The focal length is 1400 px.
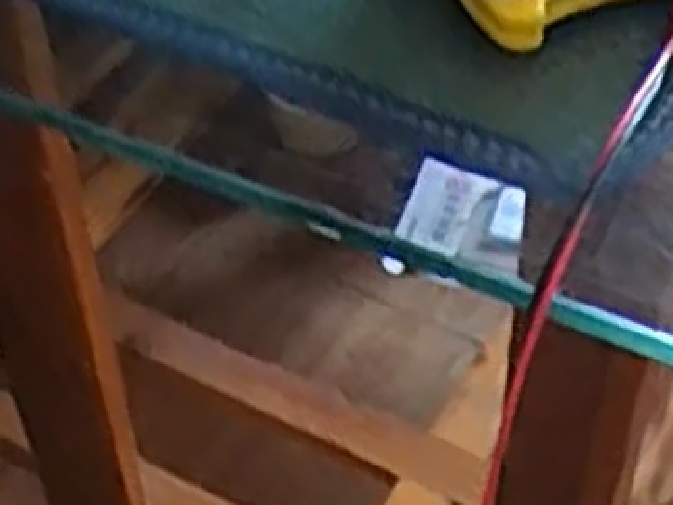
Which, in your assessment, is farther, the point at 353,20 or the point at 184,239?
the point at 184,239

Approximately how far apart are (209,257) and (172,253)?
0.120 ft

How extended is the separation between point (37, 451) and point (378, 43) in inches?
21.25

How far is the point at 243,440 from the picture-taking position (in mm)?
1174

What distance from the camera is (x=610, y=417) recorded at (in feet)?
1.794

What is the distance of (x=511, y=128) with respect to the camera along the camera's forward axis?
0.417 metres

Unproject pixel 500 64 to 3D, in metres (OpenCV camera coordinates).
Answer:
(0.049, -0.057, 0.423)

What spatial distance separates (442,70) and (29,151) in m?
0.233

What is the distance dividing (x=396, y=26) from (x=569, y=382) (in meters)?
0.170

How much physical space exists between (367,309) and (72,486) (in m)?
0.396

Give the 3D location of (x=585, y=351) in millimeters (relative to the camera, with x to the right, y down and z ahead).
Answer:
(93, 37, 525)

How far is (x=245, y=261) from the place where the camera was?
1.282 m

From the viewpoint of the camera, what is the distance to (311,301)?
1.255m

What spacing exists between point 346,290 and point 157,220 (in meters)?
0.186

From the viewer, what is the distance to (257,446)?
1149 millimetres

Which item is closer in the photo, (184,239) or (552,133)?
(552,133)

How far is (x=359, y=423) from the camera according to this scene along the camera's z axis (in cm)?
96.1

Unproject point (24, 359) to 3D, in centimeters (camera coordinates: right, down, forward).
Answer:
(-18.9, 6.5, 84.4)

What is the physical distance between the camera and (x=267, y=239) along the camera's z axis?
4.239ft

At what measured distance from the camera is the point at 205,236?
1299 millimetres
